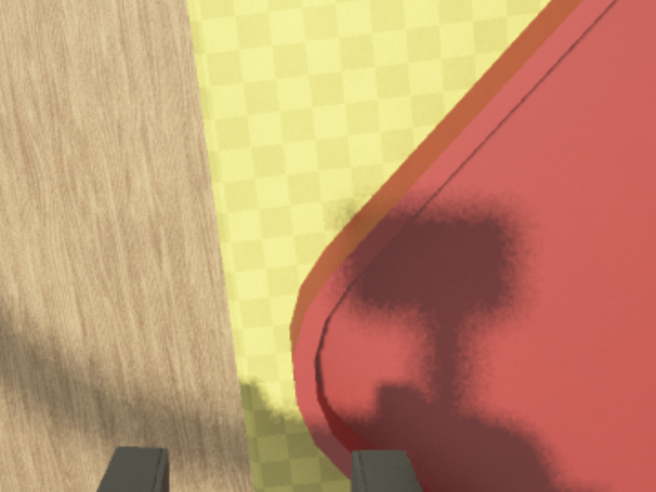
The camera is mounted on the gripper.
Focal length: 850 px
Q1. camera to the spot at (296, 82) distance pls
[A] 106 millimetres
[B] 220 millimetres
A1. B

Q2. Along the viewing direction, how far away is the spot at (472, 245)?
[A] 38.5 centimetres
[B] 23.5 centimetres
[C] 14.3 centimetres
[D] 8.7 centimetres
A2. B

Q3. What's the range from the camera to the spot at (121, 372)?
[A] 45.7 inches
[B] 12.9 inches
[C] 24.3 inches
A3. A

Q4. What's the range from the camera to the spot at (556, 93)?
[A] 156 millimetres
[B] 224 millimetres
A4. B

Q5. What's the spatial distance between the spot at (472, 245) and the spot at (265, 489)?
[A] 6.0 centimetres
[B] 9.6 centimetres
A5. B

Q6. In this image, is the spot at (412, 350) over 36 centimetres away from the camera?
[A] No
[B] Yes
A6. A

